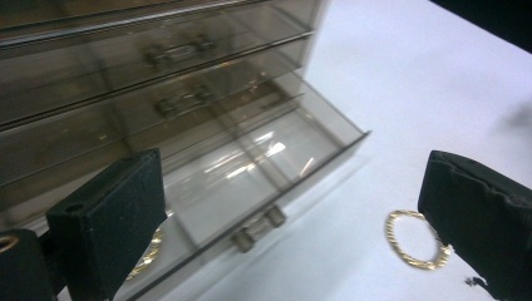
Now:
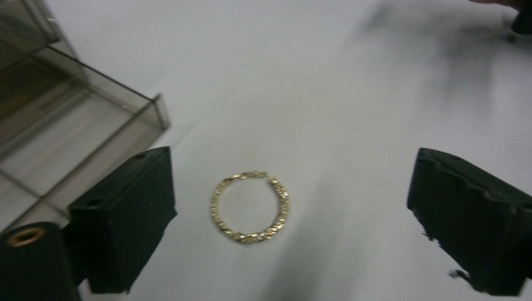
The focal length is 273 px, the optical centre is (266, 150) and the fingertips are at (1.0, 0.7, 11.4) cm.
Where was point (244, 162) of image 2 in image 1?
[410, 202]
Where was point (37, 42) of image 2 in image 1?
[287, 68]
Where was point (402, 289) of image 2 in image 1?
out of view
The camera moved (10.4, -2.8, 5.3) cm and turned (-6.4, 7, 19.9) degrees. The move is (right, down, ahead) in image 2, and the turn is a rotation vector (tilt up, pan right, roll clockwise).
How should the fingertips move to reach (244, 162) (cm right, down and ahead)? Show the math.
Match in image 1: (410, 202)
Lens distortion: small
With the camera's turn undone = (410, 202) rotated by (6.4, -7, -19.9) degrees = (373, 126)
Shift in x = 373 - 244 = 129 px
Pixels from centre = 373 - 266 = 107 px
Depth = (focal length · move right - pixels from centre · move ahead) / shift = (273 · 10.4 - 107 · 5.3) / 129 = (2839.2 - 567.1) / 129 = 2272.1 / 129 = 17.6 cm
Right of the camera = (x - centre x) · depth / focal length = (244 - 266) · 17.6 / 273 = -1.4 cm
Down from the camera = (y - centre y) · depth / focal length = (162 - 150) · 17.6 / 273 = 0.8 cm
Offset = (right, down, depth) - fingertips = (-1.4, 0.8, 17.6) - (1.0, 0.7, 11.4) = (-2.4, 0.1, 6.2) cm
Would the fingertips close on that exact spot? no
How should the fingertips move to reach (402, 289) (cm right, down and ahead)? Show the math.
Match in image 1: out of view, so can't triangulate
Depth by eye ≈ 13.8 cm
Right of the camera = (x - centre x) · depth / focal length = (402 - 266) · 13.8 / 273 = 6.9 cm
Down from the camera = (y - centre y) · depth / focal length = (289 - 150) · 13.8 / 273 = 7.0 cm
Offset = (right, down, depth) - fingertips = (6.9, 7.0, 13.8) - (1.0, 0.7, 11.4) = (5.9, 6.3, 2.4) cm
Would the fingertips close on that exact spot? no
